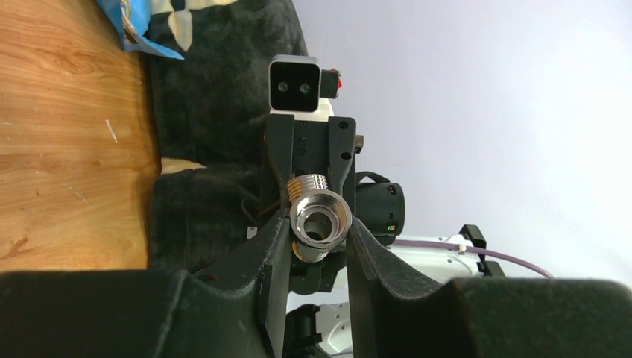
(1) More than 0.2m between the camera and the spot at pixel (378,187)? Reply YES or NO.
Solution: YES
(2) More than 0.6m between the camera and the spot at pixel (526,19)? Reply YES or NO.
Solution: YES
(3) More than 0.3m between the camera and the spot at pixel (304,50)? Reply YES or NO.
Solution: YES
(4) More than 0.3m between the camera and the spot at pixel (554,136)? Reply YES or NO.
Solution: YES
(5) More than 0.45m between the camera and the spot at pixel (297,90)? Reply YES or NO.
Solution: NO
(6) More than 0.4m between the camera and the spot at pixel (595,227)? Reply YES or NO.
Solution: YES
